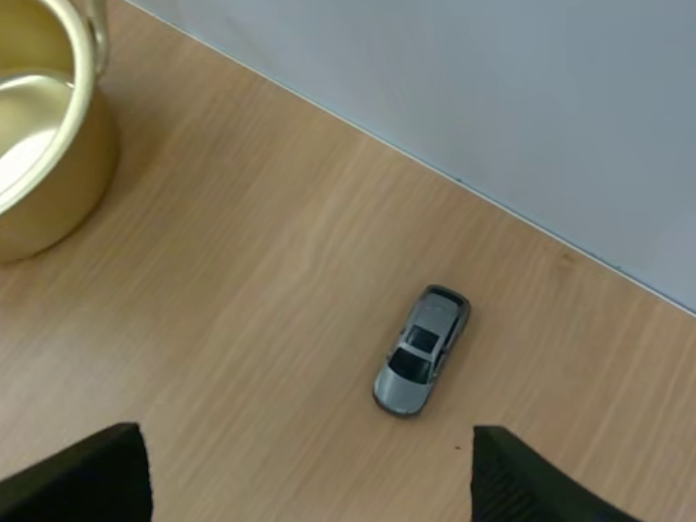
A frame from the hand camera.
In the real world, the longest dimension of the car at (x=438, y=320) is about 7 centimetres.
